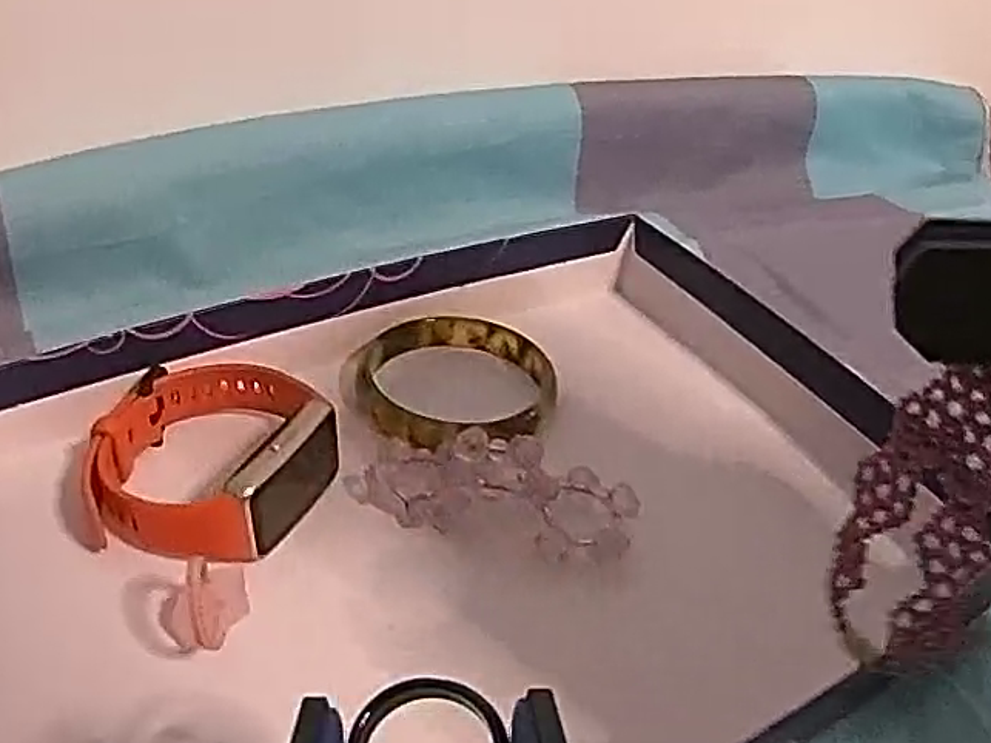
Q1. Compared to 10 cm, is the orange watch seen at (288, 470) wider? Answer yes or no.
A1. No

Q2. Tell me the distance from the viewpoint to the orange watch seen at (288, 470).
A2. 236 mm or so.

